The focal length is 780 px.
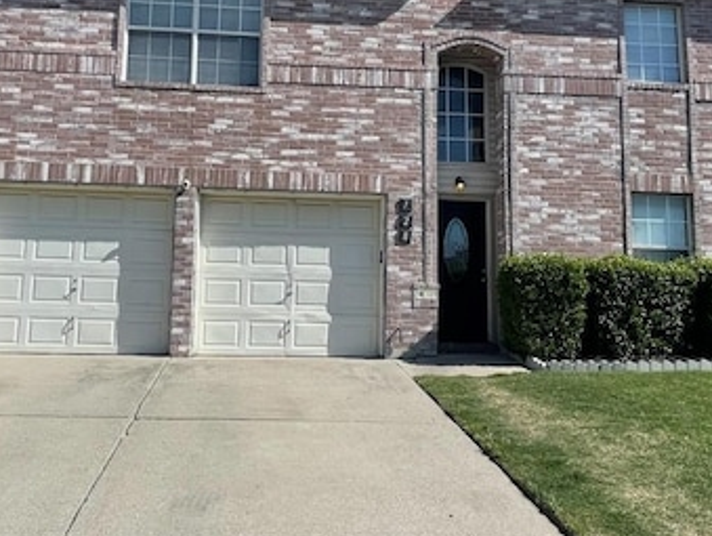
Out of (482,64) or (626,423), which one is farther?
(482,64)

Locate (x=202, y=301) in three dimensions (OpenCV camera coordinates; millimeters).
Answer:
(-2219, 466, 11388)

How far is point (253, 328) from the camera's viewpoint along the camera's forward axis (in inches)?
454

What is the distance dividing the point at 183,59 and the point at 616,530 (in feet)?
30.8

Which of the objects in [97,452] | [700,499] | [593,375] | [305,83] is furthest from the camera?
[305,83]

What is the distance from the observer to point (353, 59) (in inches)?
465

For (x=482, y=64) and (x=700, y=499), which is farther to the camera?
(x=482, y=64)

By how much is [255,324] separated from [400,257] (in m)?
2.35

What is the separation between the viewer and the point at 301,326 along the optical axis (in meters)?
11.6

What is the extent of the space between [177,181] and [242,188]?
0.94 metres

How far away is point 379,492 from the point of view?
529 cm

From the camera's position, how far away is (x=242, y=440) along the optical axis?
256 inches

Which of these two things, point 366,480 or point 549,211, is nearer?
point 366,480

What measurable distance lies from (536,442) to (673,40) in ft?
29.4

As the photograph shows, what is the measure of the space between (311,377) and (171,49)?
18.0 feet

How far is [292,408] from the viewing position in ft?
25.7

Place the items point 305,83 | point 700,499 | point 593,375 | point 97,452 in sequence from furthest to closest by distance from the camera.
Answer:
point 305,83 → point 593,375 → point 97,452 → point 700,499

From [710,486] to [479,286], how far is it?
7638 millimetres

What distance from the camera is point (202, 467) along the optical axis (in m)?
5.70

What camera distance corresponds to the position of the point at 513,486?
5.47 metres

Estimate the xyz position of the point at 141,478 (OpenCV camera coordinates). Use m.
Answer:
(-1.45, 1.40, 5.42)

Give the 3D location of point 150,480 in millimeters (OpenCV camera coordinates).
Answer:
(-1380, 1406, 5381)

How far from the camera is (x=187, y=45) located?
11.6 meters
